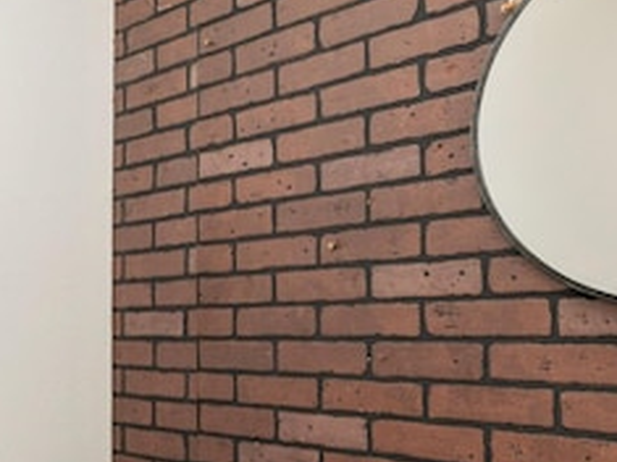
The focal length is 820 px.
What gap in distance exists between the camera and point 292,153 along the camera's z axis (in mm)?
1773

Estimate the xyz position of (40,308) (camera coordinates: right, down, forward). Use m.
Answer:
(-0.63, 0.18, 1.85)

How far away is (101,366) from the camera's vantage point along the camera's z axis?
2.00 meters

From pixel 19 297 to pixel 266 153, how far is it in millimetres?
649

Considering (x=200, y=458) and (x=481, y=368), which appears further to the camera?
(x=200, y=458)

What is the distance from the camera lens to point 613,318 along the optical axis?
140 cm

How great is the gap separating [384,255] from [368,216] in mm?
84

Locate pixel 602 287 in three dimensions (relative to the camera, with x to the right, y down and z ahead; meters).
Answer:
(0.43, 0.09, 1.39)

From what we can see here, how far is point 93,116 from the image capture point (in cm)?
206

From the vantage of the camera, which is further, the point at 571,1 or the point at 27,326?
the point at 27,326

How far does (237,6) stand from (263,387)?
850mm

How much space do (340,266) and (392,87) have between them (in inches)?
13.7

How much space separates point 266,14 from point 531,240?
0.77 meters

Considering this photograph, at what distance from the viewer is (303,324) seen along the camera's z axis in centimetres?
172

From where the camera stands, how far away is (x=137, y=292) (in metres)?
2.01

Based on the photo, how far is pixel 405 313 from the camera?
62.5 inches

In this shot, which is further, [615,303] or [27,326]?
[27,326]

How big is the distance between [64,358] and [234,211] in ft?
1.79

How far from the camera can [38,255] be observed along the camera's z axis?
1862 millimetres

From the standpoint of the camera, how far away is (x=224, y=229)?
1.87 metres

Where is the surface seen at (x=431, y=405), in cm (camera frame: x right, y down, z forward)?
(21, 32, 154)
